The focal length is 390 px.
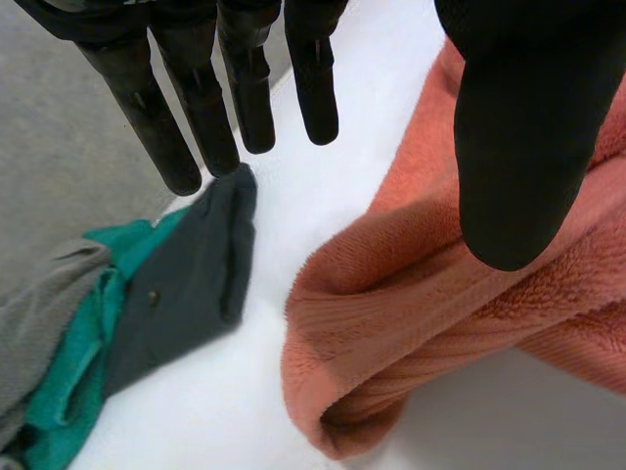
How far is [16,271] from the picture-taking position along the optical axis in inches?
23.01

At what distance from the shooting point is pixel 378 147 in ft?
1.053

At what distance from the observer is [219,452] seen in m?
0.233

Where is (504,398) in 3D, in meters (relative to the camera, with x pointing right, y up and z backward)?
(0.079, -0.066, -0.158)

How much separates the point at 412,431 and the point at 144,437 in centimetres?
21.7

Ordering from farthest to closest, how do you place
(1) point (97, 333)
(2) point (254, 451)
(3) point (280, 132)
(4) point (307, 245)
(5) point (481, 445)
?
(3) point (280, 132), (1) point (97, 333), (4) point (307, 245), (2) point (254, 451), (5) point (481, 445)

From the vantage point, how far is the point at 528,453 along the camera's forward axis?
0.143m

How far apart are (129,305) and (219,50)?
17.67 inches

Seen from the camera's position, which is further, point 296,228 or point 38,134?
point 38,134

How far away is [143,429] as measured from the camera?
0.293 meters

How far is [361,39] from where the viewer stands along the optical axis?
1.694 ft

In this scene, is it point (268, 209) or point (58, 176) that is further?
point (58, 176)

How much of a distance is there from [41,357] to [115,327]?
68 millimetres

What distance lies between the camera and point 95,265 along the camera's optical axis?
1.358 feet

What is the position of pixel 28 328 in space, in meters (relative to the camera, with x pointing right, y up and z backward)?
(-0.281, -0.089, -0.374)

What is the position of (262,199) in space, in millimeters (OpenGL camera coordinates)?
(-55, 42, -409)

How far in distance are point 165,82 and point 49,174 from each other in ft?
0.737

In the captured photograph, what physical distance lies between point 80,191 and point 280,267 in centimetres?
45.4

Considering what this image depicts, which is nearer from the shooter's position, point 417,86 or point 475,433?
point 475,433

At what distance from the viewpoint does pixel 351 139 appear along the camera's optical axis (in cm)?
35.9

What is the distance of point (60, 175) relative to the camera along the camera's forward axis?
57.8cm

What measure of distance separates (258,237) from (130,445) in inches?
7.67

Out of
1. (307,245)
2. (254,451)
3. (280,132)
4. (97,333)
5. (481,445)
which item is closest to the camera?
(481,445)
